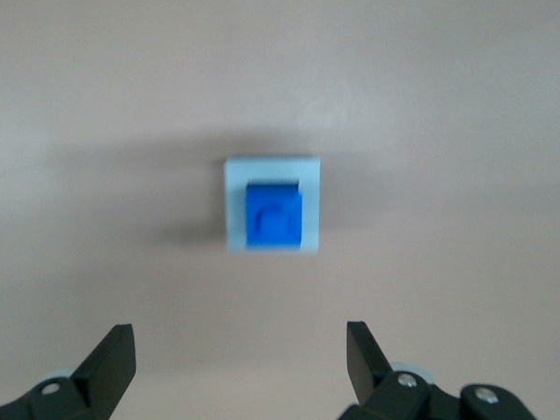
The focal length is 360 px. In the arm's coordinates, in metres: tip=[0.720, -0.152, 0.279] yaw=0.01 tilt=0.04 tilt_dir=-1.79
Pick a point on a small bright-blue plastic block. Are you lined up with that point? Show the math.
Small bright-blue plastic block: pixel (273, 205)
Where the gripper would land: (257, 226)
Error right in the image ≈ 0.014 m
Error up in the image ≈ 0.019 m
Image right, in the arm's axes = (cos(yaw), sin(yaw)) = (cos(0.01), sin(0.01)) = (1.000, 0.010)
Image up, in the arm's axes = (-sin(yaw), cos(yaw)) = (-0.010, 1.000)
Move = error right · image right + error up · image up = 0.014 · (1.000, 0.010) + 0.019 · (-0.010, 1.000) = (0.014, 0.019) m
Target = tip + move = (0.720, -0.152) + (0.014, 0.019) = (0.734, -0.133) m
Length of the move = √(0.014² + 0.019²) = 0.024 m
Lined up (within 0.02 m)? 0.024 ≥ 0.02, so no
